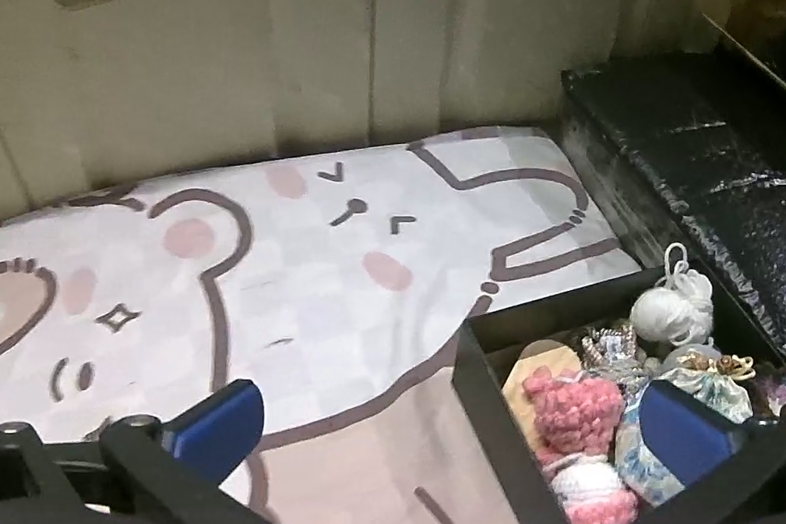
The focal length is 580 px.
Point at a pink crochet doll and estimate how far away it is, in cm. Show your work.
Pixel: (569, 414)
Edge pixels: (534, 417), (623, 402)
Size in pixels = √((623 - 534)² + (417 - 402)²) = 90 px
Real size ≈ 5.1 cm
Depth = focal length × real size / size in pixels = 580 × 5.1 / 90 = 32.9 cm
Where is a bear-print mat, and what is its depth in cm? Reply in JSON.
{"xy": [141, 305], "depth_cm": 40.2}
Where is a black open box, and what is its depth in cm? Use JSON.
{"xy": [492, 387], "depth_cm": 31.6}
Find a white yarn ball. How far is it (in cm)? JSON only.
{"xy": [667, 313], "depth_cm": 37.7}
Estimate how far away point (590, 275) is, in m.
0.465
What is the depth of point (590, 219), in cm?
52.1
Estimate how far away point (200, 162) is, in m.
0.498
